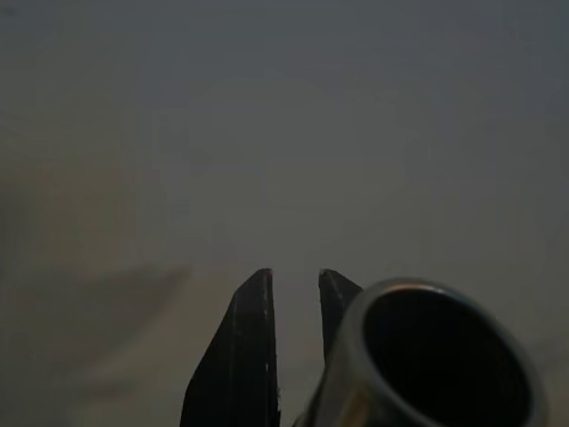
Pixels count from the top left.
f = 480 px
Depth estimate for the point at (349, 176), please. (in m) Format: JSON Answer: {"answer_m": 0.192}
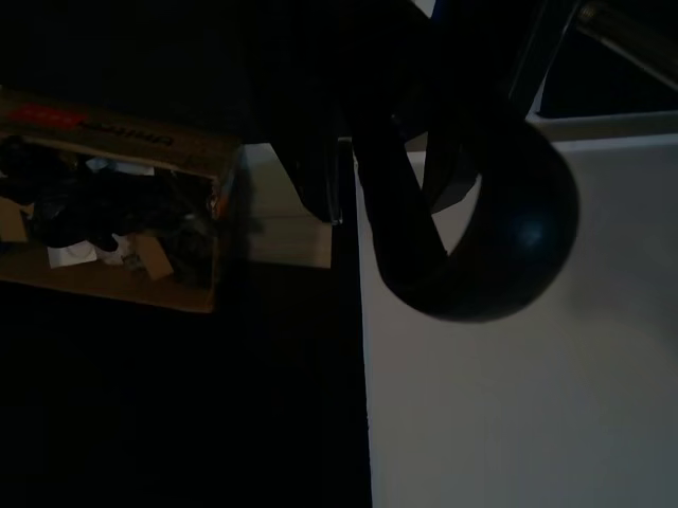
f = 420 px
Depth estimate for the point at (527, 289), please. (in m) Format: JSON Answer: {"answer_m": 0.047}
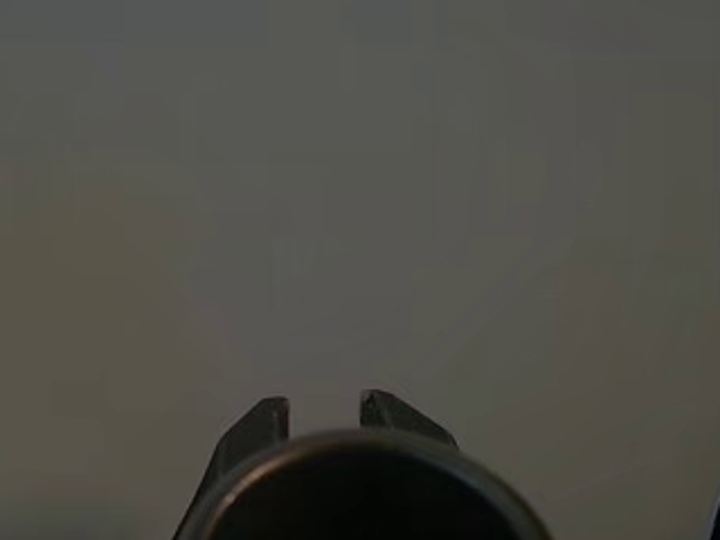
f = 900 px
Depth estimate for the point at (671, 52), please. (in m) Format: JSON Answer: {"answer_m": 0.372}
